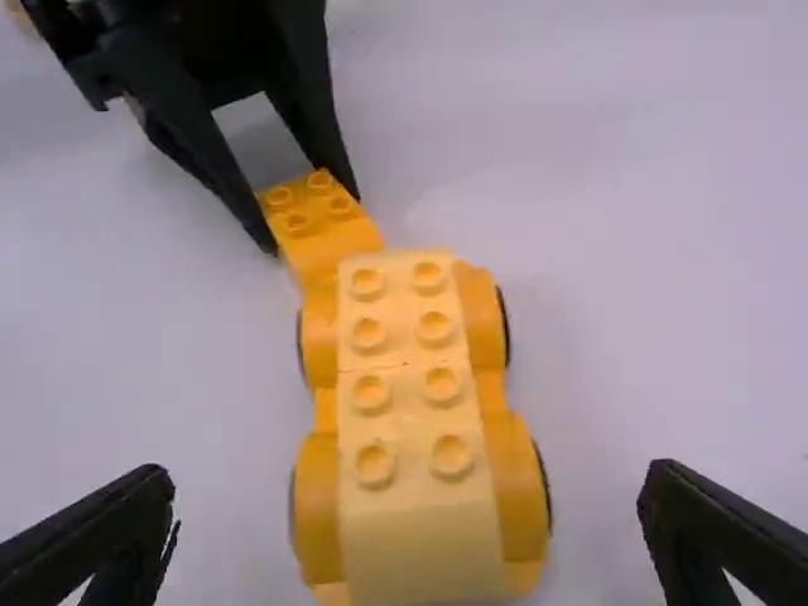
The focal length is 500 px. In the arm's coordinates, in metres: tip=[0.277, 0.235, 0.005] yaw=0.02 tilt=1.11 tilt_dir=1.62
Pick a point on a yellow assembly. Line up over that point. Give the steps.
Yellow assembly: pixel (422, 499)
Where the gripper would land: (411, 500)
Gap right in the picture ≈ 0.003 m
Gap up in the picture ≈ 0.000 m
Picture right, in the arm's axes = (cos(yaw), sin(yaw)) = (cos(0.02), sin(0.02)) = (1.000, 0.020)
Picture up, in the arm's axes = (-sin(yaw), cos(yaw)) = (-0.020, 1.000)
Move = gap right × picture right + gap up × picture up = 0.003 × (1.000, 0.020) + 0.000 × (-0.020, 1.000) = (0.003, 0.000) m
New position = tip + move = (0.277, 0.235) + (0.003, 0.000) = (0.280, 0.235) m
Length of the move = √(0.003² + 0.000²) = 0.003 m
Lined up before the move (within 0.02 m)? 0.003 < 0.02, so yes
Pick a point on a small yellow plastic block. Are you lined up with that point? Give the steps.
Small yellow plastic block: pixel (321, 226)
Where the gripper would land: (411, 500)
Gap right in the picture ≈ -0.032 m
Gap up in the picture ≈ 0.100 m
Picture right, in the arm's axes = (cos(yaw), sin(yaw)) = (cos(0.02), sin(0.02)) = (1.000, 0.020)
Picture up, in the arm's axes = (-sin(yaw), cos(yaw)) = (-0.020, 1.000)
Move = gap right × picture right + gap up × picture up = -0.032 × (1.000, 0.020) + 0.100 × (-0.020, 1.000) = (-0.034, 0.099) m
New position = tip + move = (0.277, 0.235) + (-0.034, 0.099) = (0.243, 0.334) m
Length of the move = √((-0.034)² + 0.099²) = 0.105 m
Lined up (within 0.02 m)? 0.105 ≥ 0.02, so no
